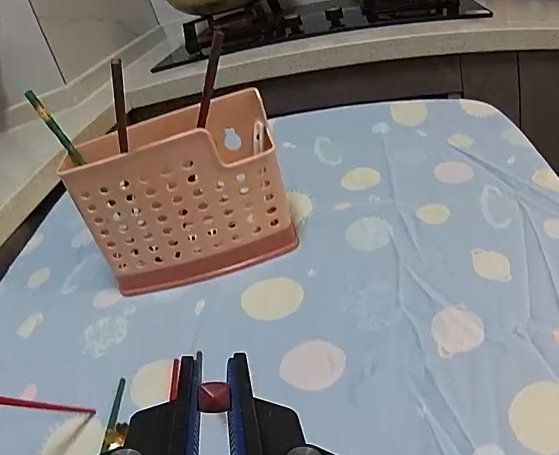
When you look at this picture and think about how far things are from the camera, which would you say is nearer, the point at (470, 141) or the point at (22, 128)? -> The point at (470, 141)
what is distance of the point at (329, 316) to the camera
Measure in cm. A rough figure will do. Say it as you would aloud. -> Thirty-six centimetres
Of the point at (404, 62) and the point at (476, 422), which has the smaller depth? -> The point at (476, 422)
